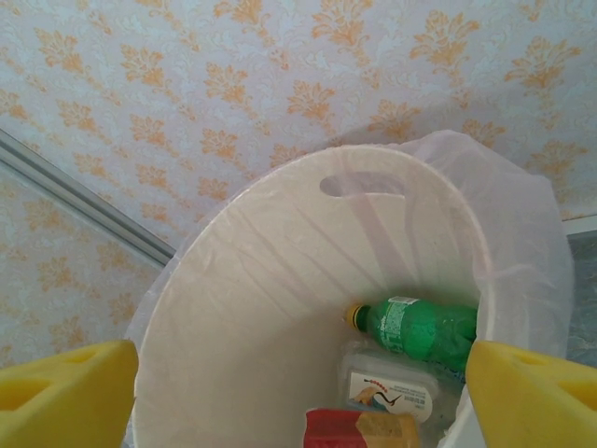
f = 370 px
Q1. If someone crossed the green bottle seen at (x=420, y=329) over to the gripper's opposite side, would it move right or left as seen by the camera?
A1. Left

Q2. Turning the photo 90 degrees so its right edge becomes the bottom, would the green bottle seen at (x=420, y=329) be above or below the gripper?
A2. Below

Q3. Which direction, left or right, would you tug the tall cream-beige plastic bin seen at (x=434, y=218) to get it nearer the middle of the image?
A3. Left

